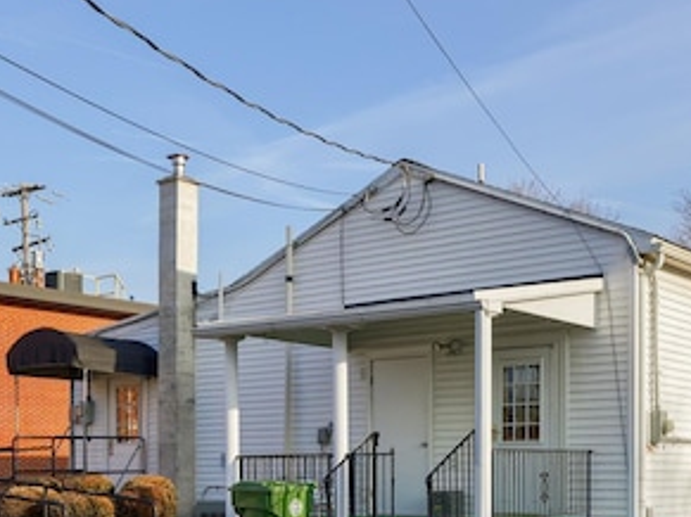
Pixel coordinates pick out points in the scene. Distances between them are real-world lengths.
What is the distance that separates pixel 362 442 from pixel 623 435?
3.24 metres

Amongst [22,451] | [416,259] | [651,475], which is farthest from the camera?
[22,451]

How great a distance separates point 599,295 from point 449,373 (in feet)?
7.83

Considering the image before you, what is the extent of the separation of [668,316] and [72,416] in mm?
10621

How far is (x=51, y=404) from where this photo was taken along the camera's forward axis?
25676mm

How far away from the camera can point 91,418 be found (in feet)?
65.3

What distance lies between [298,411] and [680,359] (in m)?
5.57

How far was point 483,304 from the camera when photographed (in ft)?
38.5

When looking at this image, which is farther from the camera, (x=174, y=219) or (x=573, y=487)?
(x=174, y=219)

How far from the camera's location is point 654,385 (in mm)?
13669

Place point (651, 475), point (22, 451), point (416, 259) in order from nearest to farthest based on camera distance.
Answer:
point (651, 475)
point (416, 259)
point (22, 451)

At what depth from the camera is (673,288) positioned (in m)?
14.5

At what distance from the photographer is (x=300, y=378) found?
1706 cm

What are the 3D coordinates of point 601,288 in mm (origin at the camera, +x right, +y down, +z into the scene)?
(3026, 353, 13754)

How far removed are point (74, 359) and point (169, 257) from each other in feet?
6.80

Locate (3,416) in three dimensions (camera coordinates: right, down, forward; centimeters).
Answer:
(-715, 331, 2441)

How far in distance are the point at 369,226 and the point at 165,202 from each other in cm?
323

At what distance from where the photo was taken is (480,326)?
38.5 feet

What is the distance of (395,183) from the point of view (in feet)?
53.6

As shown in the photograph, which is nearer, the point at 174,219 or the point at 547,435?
the point at 547,435

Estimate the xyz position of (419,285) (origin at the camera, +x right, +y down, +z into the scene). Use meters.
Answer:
(1.00, 0.37, 15.84)

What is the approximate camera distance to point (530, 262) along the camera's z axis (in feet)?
48.1
